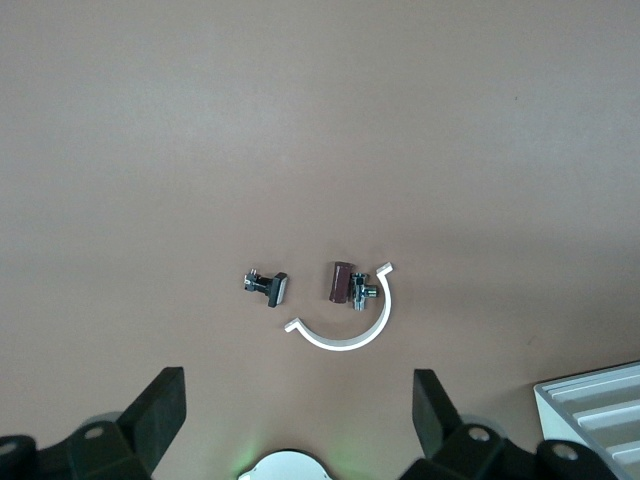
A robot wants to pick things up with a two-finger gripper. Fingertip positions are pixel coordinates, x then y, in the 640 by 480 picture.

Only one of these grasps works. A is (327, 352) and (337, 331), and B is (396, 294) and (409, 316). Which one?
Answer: A

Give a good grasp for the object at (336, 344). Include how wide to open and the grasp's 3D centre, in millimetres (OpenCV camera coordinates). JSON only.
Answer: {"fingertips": [[363, 319], [378, 340]], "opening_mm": 45, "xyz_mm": [79, 140, 632]}

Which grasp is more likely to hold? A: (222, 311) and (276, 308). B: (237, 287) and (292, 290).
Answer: B

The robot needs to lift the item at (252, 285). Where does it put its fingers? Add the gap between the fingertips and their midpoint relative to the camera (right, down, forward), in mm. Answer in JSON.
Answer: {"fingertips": [[241, 287], [291, 287]], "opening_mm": 79, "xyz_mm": [-91, 70, 622]}

